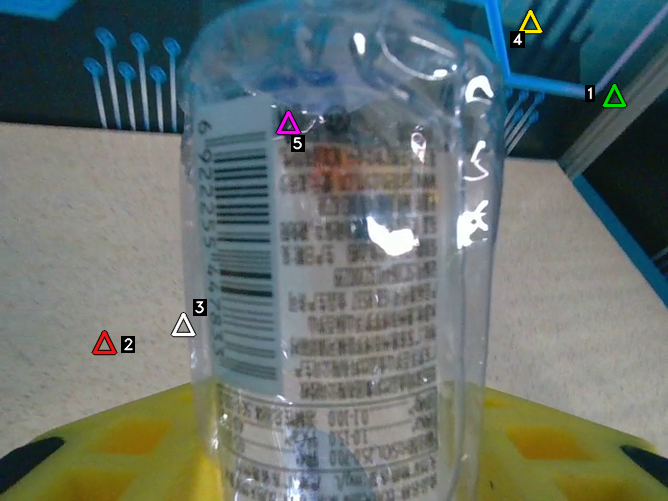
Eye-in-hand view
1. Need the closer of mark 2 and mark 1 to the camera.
Mark 2 is in front.
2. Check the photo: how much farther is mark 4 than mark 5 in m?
Estimated 0.531 m.
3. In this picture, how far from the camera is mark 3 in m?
I'd estimate 0.423 m.
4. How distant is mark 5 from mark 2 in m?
Just about 0.407 m.
